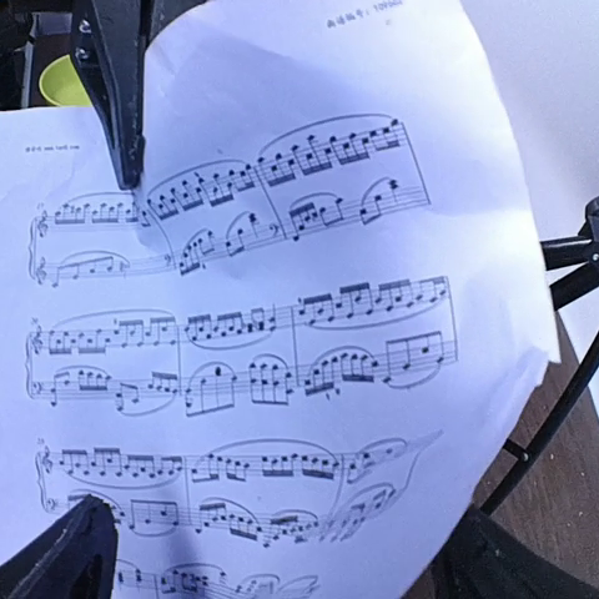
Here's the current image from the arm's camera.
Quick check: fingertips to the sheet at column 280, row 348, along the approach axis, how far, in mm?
49
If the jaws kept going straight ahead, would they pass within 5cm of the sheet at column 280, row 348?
Yes.
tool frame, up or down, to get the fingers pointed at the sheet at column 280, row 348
up
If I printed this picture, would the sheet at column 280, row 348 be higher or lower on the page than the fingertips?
Higher.
